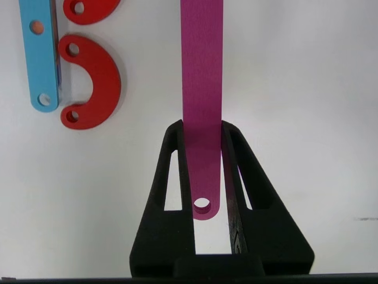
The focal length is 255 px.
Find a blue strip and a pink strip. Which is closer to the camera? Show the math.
Blue strip: pixel (38, 55), depth ≈ 18.0 cm
Pink strip: pixel (201, 79), depth ≈ 11.3 cm
Depths: 11.3 < 18.0
Answer: pink strip
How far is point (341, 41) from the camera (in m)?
0.199
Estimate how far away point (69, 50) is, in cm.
18.9
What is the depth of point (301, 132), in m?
0.222
